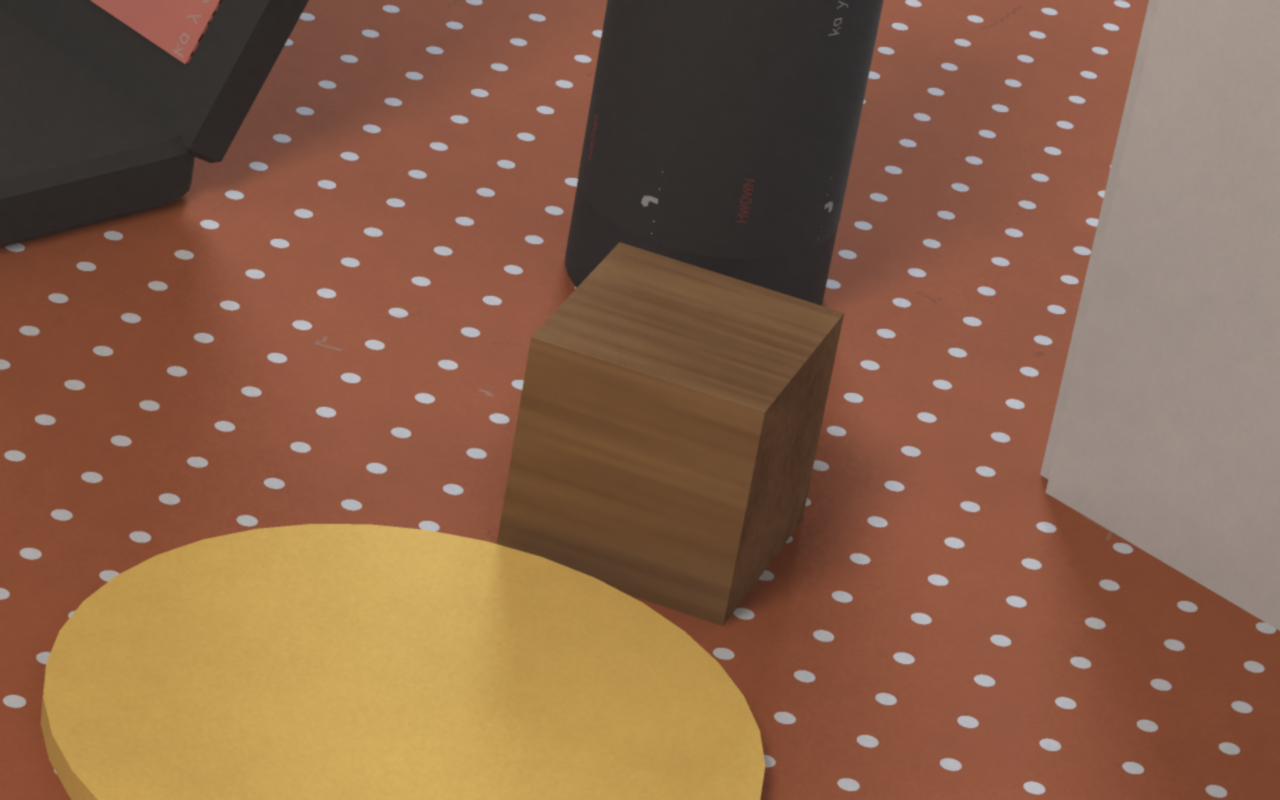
the point at (943, 136) → the cube @ (669, 431) length ... 17.8 cm
the cube @ (669, 431) z distance from camera ... 65.4 cm
the point at (509, 67) distance from viewpoint ... 81.4 cm
